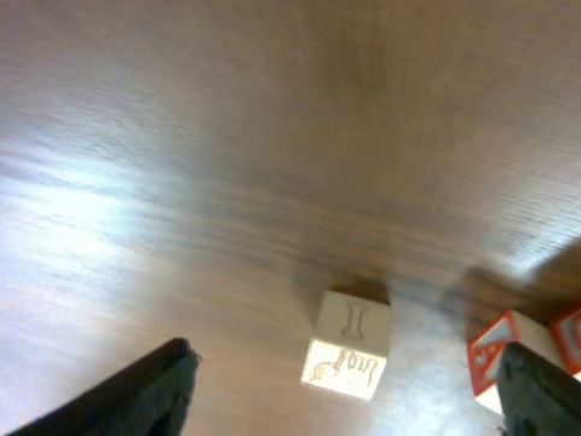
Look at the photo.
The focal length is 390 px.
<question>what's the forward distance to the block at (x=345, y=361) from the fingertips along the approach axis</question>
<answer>0.045 metres</answer>
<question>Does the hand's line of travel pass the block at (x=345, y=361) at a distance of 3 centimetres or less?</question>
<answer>nope</answer>
